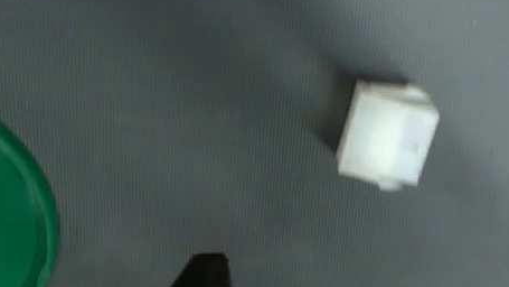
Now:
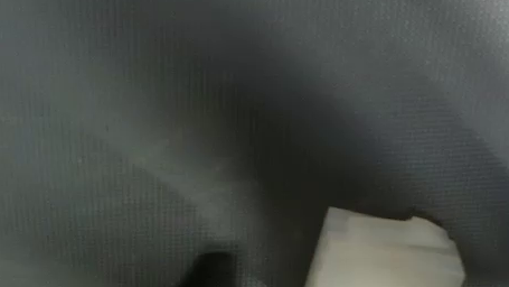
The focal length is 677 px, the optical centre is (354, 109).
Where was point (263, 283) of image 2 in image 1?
[314, 136]
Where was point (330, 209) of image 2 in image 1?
[358, 80]
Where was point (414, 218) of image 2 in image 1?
[409, 83]
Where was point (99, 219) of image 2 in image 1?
[216, 91]
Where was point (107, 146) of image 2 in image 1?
[226, 42]
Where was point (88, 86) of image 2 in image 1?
[218, 4]
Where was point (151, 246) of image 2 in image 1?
[246, 110]
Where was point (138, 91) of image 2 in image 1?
[247, 7]
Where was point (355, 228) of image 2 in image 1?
[374, 89]
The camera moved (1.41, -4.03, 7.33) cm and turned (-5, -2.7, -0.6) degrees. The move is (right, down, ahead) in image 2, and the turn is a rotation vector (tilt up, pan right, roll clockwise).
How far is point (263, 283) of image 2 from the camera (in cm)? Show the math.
In image 1: (314, 136)
Lens distortion: small
With the camera's turn undone = (314, 136) rotated by (5, 2.7, 0.6) degrees = (346, 77)
Shift in y = 77 - 283 = -206 px
Pixels from centre = 77 - 109 = -32 px
Depth = (focal length * move down - pixels from centre * move ahead) / shift = (677 * (-4.03) - (-32) * 7.33) / (-206) = (-2728.31 - (-234.56)) / (-206) = -2493.75 / (-206) = 12.1 cm
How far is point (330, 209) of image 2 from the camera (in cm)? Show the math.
In image 1: (358, 80)
Lens distortion: small
With the camera's turn undone = (358, 80) rotated by (5, 2.7, 0.6) degrees = (391, 21)
Shift in y = 21 - 209 = -188 px
Pixels from centre = 21 - 109 = -88 px
Depth = (focal length * move down - pixels from centre * move ahead) / shift = (677 * (-4.03) - (-88) * 7.33) / (-188) = (-2728.31 - (-645.04)) / (-188) = -2083.27 / (-188) = 11.1 cm
